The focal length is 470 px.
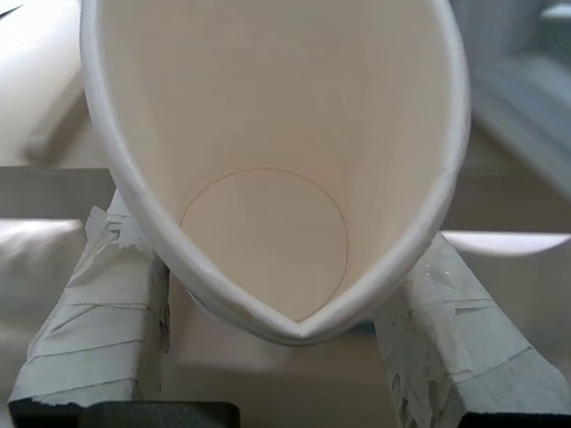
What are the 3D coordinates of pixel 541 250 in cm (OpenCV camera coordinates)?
(32.2, 4.7, 64.4)

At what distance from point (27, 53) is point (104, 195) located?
1.141 feet

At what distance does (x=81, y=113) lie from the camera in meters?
0.529

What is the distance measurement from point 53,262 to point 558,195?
0.816 metres

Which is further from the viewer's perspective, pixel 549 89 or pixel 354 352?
pixel 354 352

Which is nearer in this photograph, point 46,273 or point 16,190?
point 16,190

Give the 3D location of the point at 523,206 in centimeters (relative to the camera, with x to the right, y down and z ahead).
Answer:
(21.3, -0.7, 45.4)

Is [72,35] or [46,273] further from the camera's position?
[46,273]

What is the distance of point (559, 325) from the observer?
2.465 ft

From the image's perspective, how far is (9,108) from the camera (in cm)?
58.5

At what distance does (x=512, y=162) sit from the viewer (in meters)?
0.411

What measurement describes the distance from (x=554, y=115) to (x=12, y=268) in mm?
944

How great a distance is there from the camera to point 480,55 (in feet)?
1.289

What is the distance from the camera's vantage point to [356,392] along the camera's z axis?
2.675 ft

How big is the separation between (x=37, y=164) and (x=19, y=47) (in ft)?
1.145

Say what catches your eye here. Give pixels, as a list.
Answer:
- cup (277,138)

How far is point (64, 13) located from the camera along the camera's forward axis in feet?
2.509

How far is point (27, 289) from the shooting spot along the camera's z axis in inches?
36.27
